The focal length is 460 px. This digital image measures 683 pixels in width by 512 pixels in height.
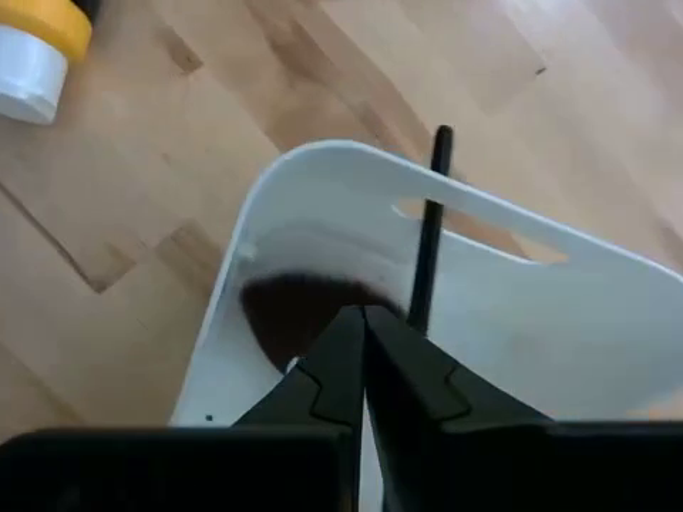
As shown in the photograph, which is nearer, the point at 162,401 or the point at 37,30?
the point at 37,30

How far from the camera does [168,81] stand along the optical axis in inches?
7.01

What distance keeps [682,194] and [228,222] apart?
23.1 centimetres

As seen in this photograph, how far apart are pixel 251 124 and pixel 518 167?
0.124m

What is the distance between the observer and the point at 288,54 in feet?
0.632

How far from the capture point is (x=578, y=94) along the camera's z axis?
0.231 metres

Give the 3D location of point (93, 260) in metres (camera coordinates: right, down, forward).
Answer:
(-0.090, 0.002, 0.165)

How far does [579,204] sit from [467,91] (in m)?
0.077

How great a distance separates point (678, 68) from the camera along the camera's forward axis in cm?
25.0

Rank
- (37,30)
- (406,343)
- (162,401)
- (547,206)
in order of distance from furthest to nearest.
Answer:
(547,206) > (162,401) > (37,30) > (406,343)

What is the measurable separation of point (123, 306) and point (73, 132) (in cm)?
6.7

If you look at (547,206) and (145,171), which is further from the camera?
(547,206)

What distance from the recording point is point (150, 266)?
6.69 inches

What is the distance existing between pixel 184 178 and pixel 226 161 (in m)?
0.018

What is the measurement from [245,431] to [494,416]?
1.52 inches

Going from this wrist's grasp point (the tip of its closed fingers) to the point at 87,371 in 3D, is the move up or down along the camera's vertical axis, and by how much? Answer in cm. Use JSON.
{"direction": "down", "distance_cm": 2.3}

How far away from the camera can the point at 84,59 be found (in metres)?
0.170

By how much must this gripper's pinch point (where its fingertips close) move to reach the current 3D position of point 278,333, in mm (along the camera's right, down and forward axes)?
(-32, 12, 68)

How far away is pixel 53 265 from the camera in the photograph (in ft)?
0.529

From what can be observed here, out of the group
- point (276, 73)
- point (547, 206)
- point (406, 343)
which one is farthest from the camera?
point (547, 206)

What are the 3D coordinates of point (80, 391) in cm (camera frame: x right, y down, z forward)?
(-9.2, 4.8, 16.0)

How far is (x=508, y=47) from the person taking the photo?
0.223 metres

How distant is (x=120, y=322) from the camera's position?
0.166m

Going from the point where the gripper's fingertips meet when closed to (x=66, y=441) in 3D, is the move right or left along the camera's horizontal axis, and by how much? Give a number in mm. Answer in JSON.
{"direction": "left", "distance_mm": 28}

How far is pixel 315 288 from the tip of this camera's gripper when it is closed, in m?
0.073

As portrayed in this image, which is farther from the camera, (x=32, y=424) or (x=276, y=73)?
(x=276, y=73)

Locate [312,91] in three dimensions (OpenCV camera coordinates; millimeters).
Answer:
(-12, -69, 194)
